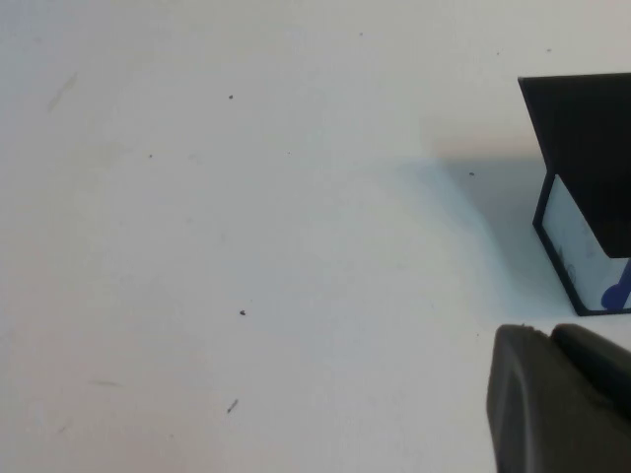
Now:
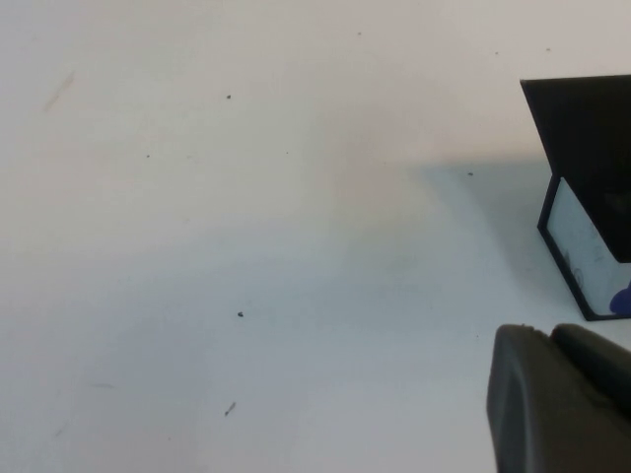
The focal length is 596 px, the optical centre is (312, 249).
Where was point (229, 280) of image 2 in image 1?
[227, 277]
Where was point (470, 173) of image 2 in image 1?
[471, 173]
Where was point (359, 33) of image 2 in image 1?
[359, 35]
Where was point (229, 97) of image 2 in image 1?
[230, 97]
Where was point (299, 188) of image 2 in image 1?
[297, 187]
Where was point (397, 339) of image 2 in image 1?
[392, 335]
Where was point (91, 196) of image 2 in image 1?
[93, 196]
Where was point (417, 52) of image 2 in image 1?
[417, 53]
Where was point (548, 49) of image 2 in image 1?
[548, 49]
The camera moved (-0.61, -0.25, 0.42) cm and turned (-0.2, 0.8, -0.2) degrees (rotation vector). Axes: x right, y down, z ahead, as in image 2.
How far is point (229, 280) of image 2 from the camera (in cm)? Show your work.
In image 1: (227, 277)
Lens distortion: small
With the camera's turn undone = (227, 277) rotated by (0.2, -0.8, 0.2) degrees = (218, 275)
Disparity in x = 218 − 229 = -11 px
Pixels from centre = 218 − 312 = -94 px
Depth = (focal length × move right − pixels from centre × move ahead) ÷ disparity = (596 × (-0.61) − (-94) × 0.42) ÷ (-11) = (-363.56 − (-39.48)) ÷ (-11) = -324.08 ÷ (-11) = 29.5 cm
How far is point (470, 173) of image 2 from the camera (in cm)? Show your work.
In image 1: (471, 173)
Lens distortion: small
With the camera's turn undone = (471, 173) rotated by (0.2, -0.8, 0.2) degrees = (462, 172)
Disparity in x = 462 − 470 = -8 px, too small to triangulate
Estimated depth ≈ 36.1 cm
